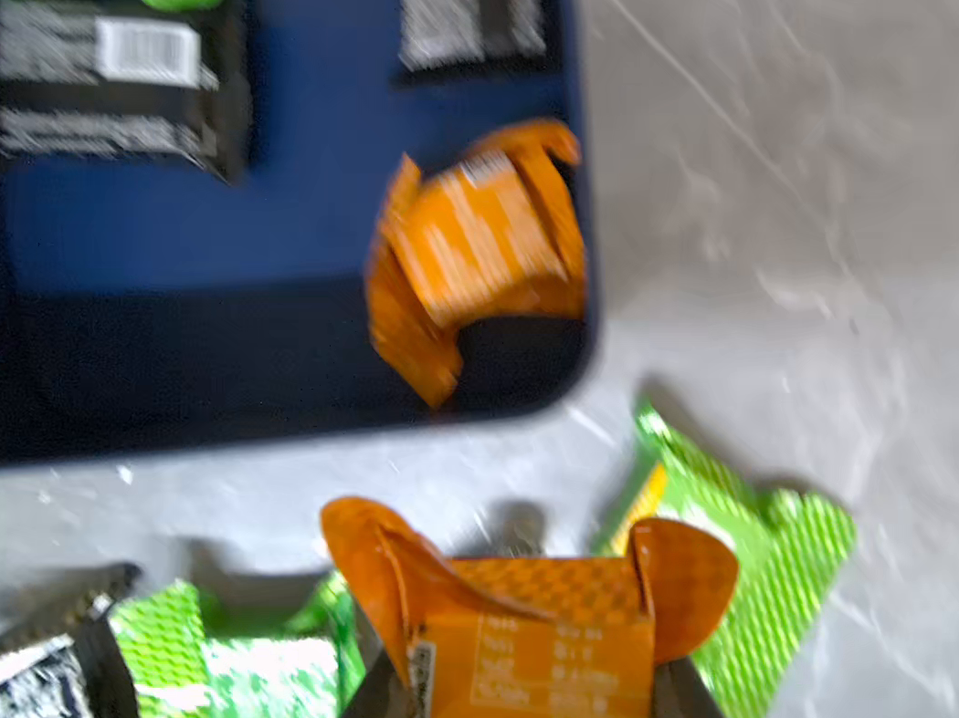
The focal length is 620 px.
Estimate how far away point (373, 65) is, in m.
0.196
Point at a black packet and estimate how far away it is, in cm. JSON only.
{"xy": [110, 78], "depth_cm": 18.4}
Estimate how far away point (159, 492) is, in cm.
20.8
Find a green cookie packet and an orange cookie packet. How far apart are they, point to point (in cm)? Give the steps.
Green cookie packet: pixel (786, 534), depth ~ 19.5 cm
Orange cookie packet: pixel (476, 253), depth ~ 17.6 cm
Offset across the image ~ 12.6 cm
Depth offset = 19.5 - 17.6 = 1.9 cm
Total distance = sqrt(offset across the image**2 + depth offset**2) = sqrt(12.6**2 + 1.9**2) = 12.7 cm
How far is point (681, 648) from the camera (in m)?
0.077
